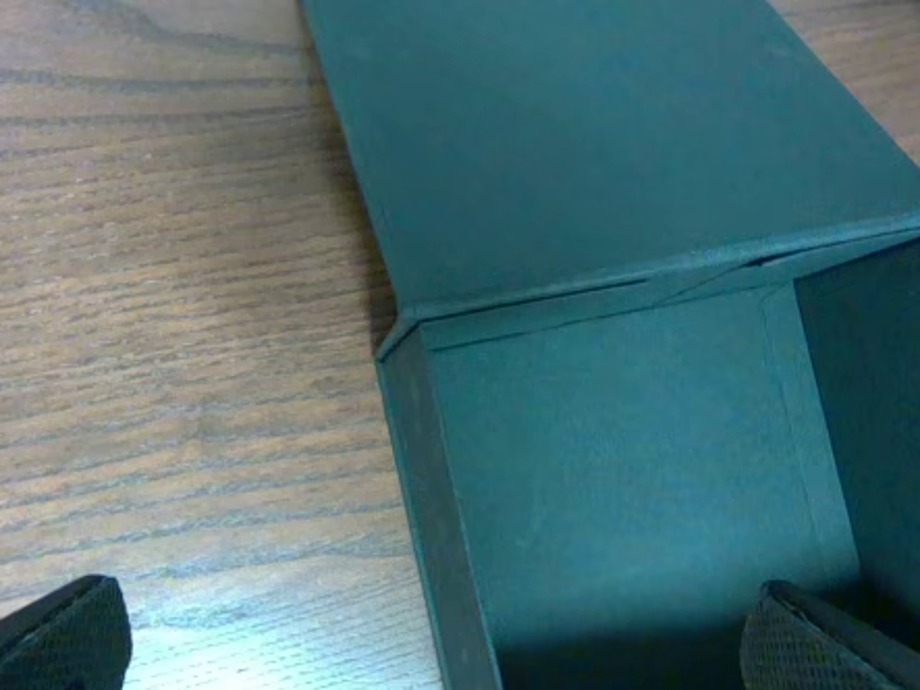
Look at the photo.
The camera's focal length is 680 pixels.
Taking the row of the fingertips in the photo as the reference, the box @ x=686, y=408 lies above it.
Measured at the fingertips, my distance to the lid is 196 mm.
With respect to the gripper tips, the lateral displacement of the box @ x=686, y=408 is 113 mm to the right.
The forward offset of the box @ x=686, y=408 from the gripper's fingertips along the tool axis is 190 mm.
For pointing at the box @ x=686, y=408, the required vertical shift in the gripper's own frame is down.
